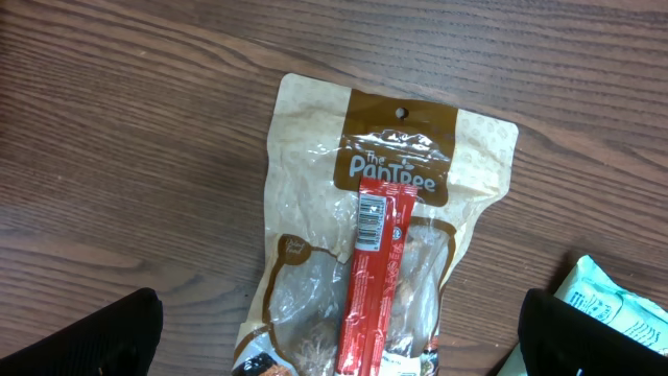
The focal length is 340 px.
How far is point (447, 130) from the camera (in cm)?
20.9
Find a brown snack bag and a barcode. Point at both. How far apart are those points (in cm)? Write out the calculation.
Brown snack bag: pixel (349, 134), depth ~ 20.2 cm
Barcode: pixel (372, 203), depth ~ 19.6 cm
Offset across the image ~ 4.3 cm
Depth offset = 20.2 - 19.6 = 0.6 cm
Straight-line distance = sqrt(offset across the image**2 + depth offset**2) = sqrt(4.3**2 + 0.6**2) = 4.3 cm
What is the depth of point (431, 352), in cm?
23.1
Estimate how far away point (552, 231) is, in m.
0.23
